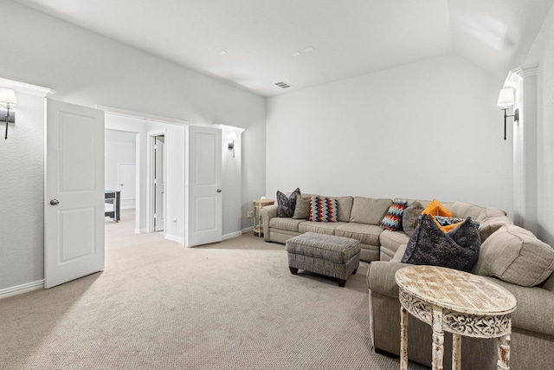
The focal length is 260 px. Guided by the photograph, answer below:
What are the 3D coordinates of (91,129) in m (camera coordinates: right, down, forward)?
(-2.34, -0.70, 3.33)

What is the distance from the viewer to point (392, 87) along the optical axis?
15.0 feet

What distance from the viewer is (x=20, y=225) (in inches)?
113

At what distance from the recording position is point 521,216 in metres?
2.79

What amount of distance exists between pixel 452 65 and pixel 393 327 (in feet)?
13.2

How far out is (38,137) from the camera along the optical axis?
9.83ft

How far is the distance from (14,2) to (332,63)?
13.3 feet

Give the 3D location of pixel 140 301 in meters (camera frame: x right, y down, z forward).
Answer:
(-1.37, 1.17, 2.65)

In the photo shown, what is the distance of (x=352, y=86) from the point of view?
500cm

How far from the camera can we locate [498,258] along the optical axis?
1.59m

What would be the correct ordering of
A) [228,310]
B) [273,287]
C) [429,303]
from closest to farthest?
[429,303] → [228,310] → [273,287]

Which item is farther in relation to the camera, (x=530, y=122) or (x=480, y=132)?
(x=480, y=132)

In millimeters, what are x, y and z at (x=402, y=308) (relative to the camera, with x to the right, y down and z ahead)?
(714, 706, 1508)

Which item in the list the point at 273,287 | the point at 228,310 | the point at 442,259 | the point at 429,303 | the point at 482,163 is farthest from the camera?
the point at 482,163

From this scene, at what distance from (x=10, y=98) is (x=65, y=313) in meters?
2.18

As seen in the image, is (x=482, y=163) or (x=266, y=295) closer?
(x=266, y=295)

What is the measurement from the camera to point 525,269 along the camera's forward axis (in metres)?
1.46

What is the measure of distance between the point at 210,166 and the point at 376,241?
3.12m

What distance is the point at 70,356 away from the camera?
6.06 feet

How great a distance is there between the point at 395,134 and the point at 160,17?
12.7 ft

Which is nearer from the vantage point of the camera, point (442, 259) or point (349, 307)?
point (442, 259)

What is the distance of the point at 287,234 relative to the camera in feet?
15.5

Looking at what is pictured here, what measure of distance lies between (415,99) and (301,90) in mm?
2296
